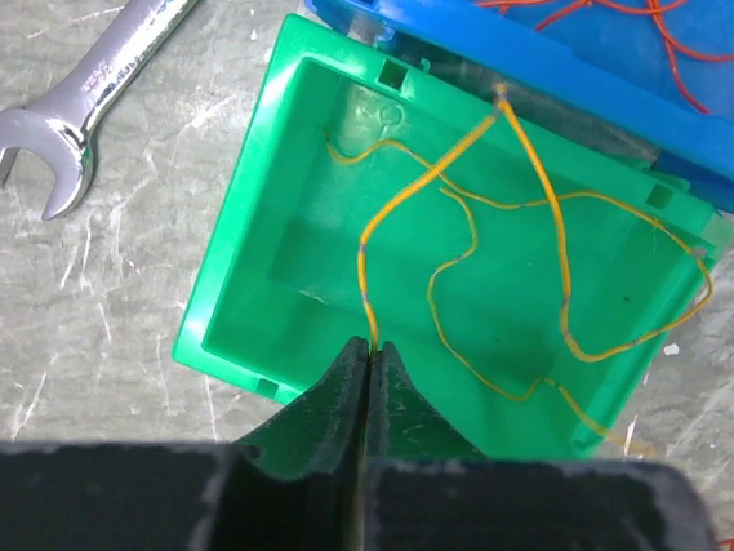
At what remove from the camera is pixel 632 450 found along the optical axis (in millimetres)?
278

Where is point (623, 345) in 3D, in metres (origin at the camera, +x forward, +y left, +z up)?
(0.217, -0.103, -0.028)

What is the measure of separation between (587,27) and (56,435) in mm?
327

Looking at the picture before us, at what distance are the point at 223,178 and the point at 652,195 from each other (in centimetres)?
17.8

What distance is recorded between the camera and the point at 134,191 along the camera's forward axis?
262 millimetres

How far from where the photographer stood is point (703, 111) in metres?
0.21

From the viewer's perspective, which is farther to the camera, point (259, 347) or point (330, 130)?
point (330, 130)

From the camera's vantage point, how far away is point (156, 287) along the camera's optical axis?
27.4cm

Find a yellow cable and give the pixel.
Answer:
[561,250]

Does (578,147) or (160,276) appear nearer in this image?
(578,147)

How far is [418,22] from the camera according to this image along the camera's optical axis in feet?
0.42

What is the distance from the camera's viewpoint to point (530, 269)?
0.830 ft

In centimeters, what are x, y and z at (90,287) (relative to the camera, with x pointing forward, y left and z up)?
(27.8, 13.4, -0.6)

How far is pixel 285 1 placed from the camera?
0.764 ft

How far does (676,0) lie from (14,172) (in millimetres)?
296

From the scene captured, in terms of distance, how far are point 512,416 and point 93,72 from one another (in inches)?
9.20

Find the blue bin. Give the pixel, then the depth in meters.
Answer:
(574, 75), 0.128 meters

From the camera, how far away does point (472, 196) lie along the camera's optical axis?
0.24m

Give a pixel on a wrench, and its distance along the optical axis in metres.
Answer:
(84, 101), 0.245 metres

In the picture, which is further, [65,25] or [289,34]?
[65,25]
